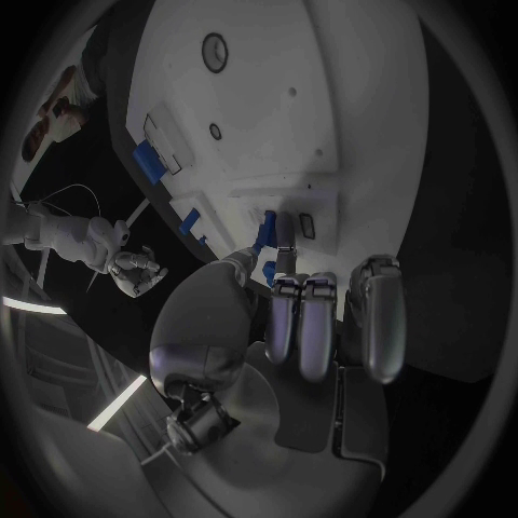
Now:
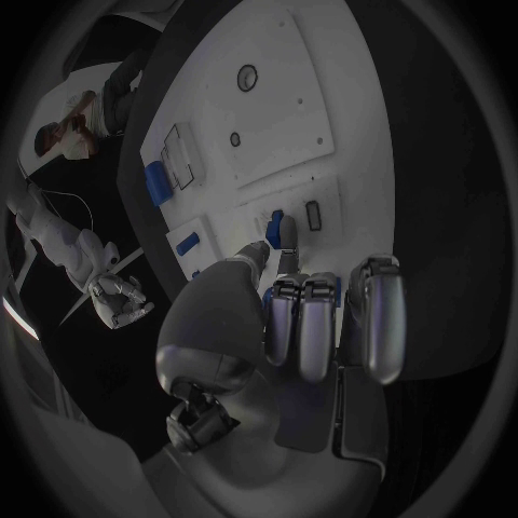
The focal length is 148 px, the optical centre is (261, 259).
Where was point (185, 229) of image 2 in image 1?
[185, 204]
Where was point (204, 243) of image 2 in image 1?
[205, 218]
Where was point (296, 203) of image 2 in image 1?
[289, 209]
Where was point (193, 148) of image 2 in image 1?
[175, 133]
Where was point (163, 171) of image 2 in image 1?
[152, 149]
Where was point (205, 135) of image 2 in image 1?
[184, 118]
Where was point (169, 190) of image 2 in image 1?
[163, 168]
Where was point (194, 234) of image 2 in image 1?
[195, 210]
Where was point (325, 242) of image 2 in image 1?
[319, 250]
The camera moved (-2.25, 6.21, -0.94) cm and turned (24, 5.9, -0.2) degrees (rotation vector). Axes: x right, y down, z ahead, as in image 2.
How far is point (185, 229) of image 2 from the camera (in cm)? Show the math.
Match in image 1: (185, 204)
Lens distortion: too large to triangulate
Estimated depth ≈ 24.0 cm
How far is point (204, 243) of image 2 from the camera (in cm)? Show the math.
Match in image 1: (205, 218)
Lens distortion: too large to triangulate
Estimated depth ≈ 22.9 cm
